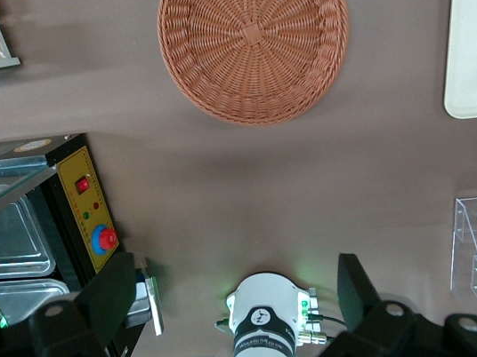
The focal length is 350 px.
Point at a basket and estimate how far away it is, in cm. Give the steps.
Position in the image: (254, 12)
Endpoints: (158, 27), (347, 27)
Apparent span = 347 - 158 = 189 px
Actual span ≈ 29.0 cm
Distance from the camera = focal length * actual span / apparent span = 350 * 29.0 / 189 = 53.7 cm
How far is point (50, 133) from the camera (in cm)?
67.4
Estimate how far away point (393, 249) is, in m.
0.72
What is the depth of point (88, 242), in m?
0.64
